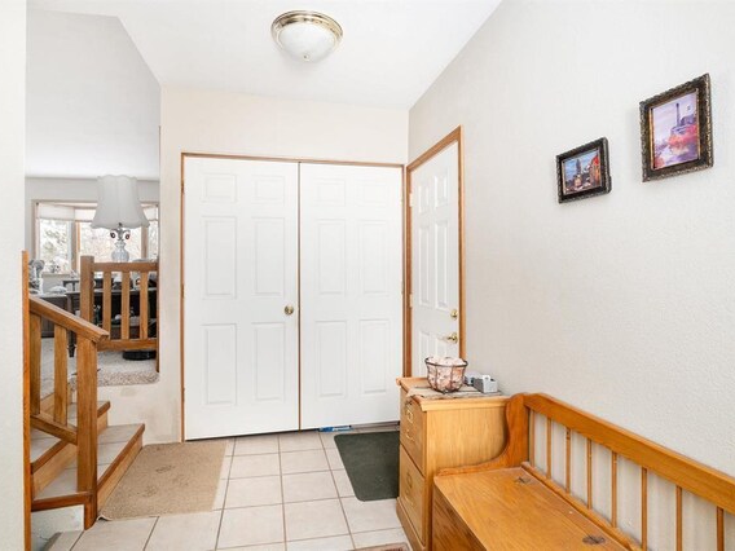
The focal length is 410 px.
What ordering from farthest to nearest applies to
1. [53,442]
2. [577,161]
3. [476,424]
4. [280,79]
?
[280,79]
[53,442]
[476,424]
[577,161]

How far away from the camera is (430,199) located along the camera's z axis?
109 inches

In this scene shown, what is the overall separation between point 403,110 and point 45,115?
11.3 ft

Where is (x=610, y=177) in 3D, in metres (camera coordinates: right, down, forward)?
(0.77, -0.31, 1.32)

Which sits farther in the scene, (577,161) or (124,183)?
(124,183)

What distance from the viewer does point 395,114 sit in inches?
126

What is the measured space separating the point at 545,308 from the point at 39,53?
3.44m

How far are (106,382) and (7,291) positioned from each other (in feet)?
5.70

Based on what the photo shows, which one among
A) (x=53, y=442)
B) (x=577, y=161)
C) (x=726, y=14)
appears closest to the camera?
(x=726, y=14)

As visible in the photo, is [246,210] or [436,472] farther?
[246,210]

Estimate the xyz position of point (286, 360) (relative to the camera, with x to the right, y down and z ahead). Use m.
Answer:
(-0.61, 0.63, 3.02)

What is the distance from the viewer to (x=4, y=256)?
4.20 ft

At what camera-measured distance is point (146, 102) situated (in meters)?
3.57

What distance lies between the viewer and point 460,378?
1.85m

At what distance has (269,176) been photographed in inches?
117

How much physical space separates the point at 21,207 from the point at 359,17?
1701 mm

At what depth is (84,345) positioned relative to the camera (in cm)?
191

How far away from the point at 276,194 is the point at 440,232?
125cm

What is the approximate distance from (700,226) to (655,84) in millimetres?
431

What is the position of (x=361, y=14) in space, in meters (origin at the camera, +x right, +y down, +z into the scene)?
(-0.03, -1.29, 2.01)

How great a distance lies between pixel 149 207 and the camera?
21.8 feet

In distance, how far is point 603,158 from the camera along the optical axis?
1.33m
